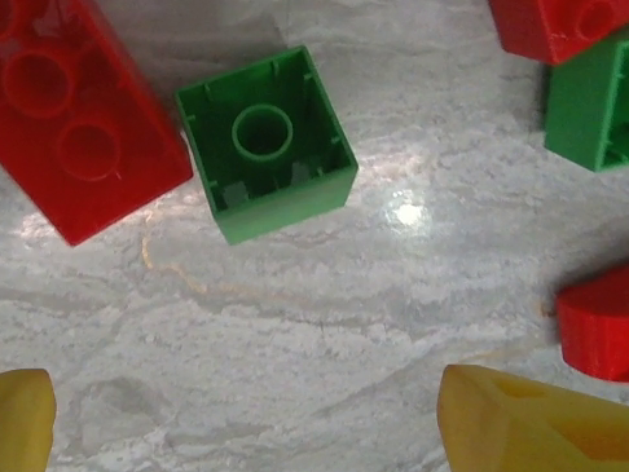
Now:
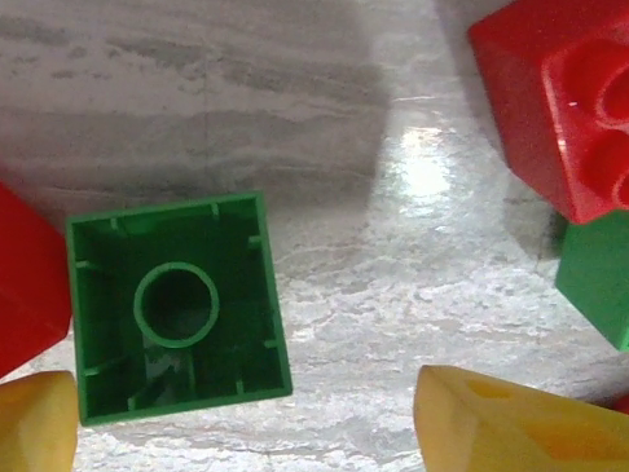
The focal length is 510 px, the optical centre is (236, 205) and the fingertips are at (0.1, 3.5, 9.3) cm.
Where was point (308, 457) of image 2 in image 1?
[354, 330]
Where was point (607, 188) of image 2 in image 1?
[571, 27]
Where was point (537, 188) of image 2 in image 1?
[523, 53]
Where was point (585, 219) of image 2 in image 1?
[559, 59]
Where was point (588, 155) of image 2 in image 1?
[556, 5]
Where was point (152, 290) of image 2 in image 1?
[245, 126]
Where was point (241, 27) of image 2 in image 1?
out of view
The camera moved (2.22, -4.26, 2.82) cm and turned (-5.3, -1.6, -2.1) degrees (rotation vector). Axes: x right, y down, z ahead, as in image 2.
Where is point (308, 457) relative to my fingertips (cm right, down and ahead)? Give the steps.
Match in image 1: (354, 330)
Lens distortion: small
With the camera's turn undone = (354, 330) rotated by (5.3, 1.6, 2.1) degrees = (363, 286)
Disparity in y = 286 - 457 = -171 px
Pixels from centre = 286 - 205 = 81 px
Depth = (focal length * move down - pixels from centre * move ahead) / disparity = (510 * (-4.26) - 81 * 2.82) / (-171) = (-2172.6 - 228.42) / (-171) = -2401.02 / (-171) = 14.0 cm
Right of the camera = (x - centre x) * depth / focal length = (308 - 236) * 14.0 / 510 = 2.0 cm
Down from the camera = (y - centre y) * depth / focal length = (457 - 205) * 14.0 / 510 = 6.9 cm
From the fingertips = (right, down, depth) - fingertips = (2.0, 6.9, 14.0) - (0.1, 3.5, 9.3) = (1.9, 3.4, 4.7) cm
Is that point where the fingertips would close? no
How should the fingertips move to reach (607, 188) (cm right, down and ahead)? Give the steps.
Match in image 1: (571, 27)
Lens distortion: small
With the camera's turn undone = (571, 27) rotated by (5.3, 1.6, 2.1) degrees = (612, -18)
Disparity in y = -18 - 188 = -206 px
Pixels from centre = -18 - 205 = -223 px
Depth = (focal length * move down - pixels from centre * move ahead) / disparity = (510 * (-4.26) - (-223) * 2.82) / (-206) = (-2172.6 - (-628.86)) / (-206) = -1543.74 / (-206) = 7.5 cm
Right of the camera = (x - centre x) * depth / focal length = (607 - 236) * 7.5 / 510 = 5.5 cm
Down from the camera = (y - centre y) * depth / focal length = (188 - 205) * 7.5 / 510 = -0.2 cm
From the fingertips = (right, down, depth) - fingertips = (5.5, -0.2, 7.5) - (0.1, 3.5, 9.3) = (5.4, -3.7, -1.8) cm
Is that point where the fingertips would close? no
